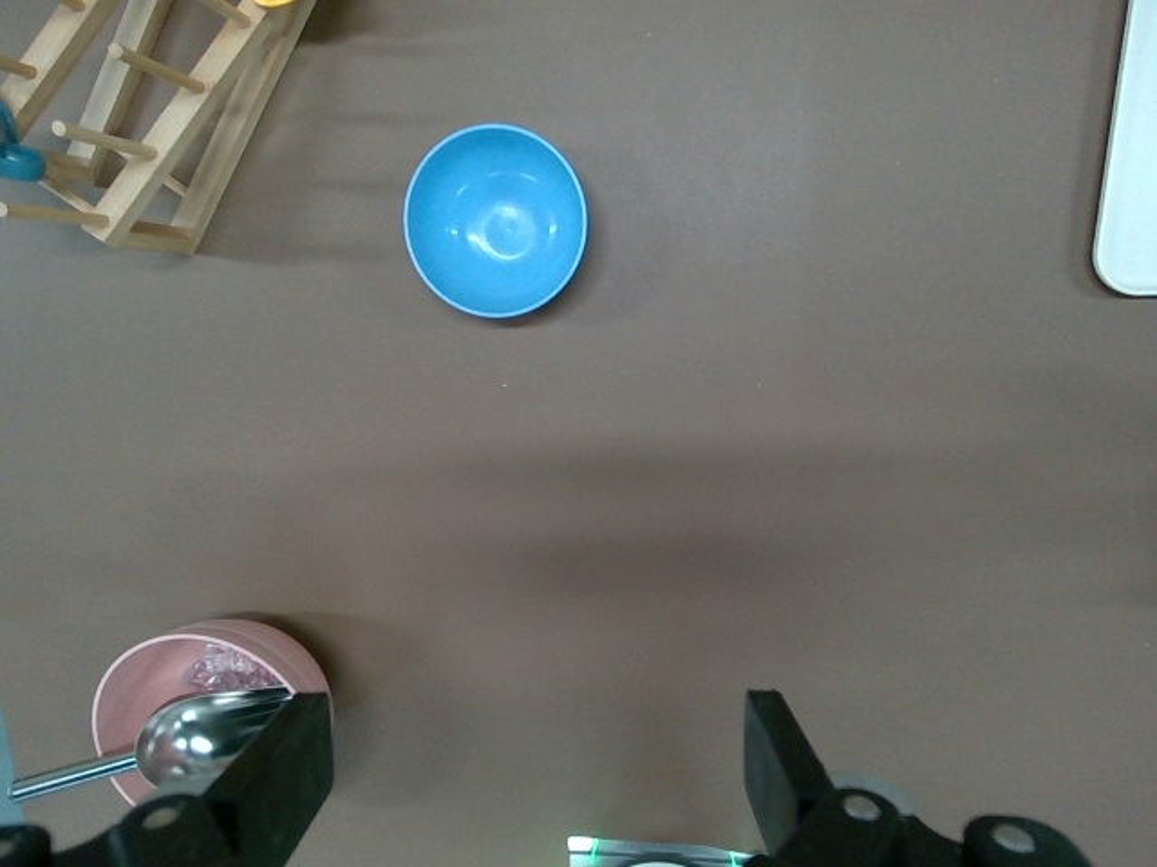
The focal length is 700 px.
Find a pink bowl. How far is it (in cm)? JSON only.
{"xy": [141, 681], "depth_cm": 60.8}
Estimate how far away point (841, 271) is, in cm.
53.3
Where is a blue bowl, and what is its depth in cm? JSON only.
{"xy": [496, 206], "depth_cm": 53.4}
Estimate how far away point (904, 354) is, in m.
0.541
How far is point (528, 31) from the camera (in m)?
0.520
